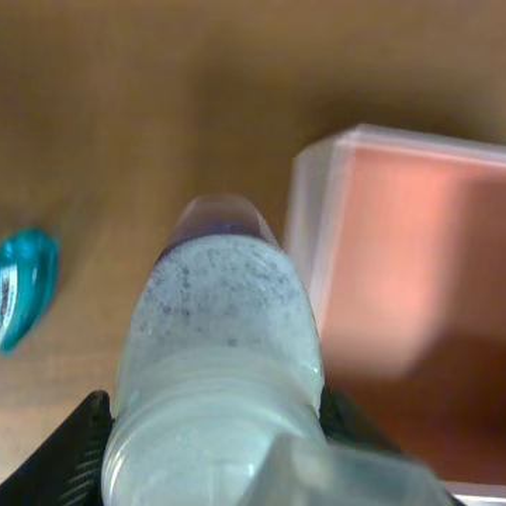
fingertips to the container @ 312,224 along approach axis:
18.6 centimetres
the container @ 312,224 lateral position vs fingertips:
5.5 centimetres right
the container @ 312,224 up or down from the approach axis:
down
